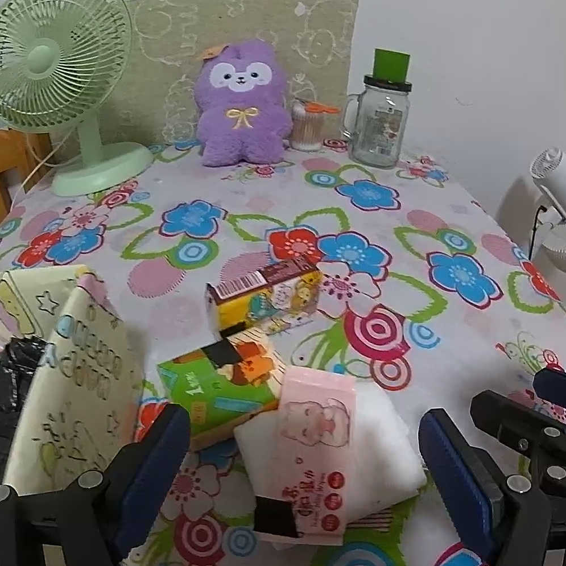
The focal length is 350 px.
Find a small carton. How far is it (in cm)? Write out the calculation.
Pixel: (272, 299)
Edges: (210, 318), (320, 283)
Size in pixels = sqrt((320 - 210)**2 + (318 - 283)**2) = 115 px
Physical size ~ 7.6 cm
Depth = focal length * physical size / size in pixels = 350 * 7.6 / 115 = 23.1 cm
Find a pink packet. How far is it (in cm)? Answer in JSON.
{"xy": [314, 433], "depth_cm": 16.7}
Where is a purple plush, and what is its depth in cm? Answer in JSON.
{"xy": [244, 122], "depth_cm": 42.9}
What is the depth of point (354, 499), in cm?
15.6
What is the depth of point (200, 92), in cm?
42.9
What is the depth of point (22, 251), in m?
0.311
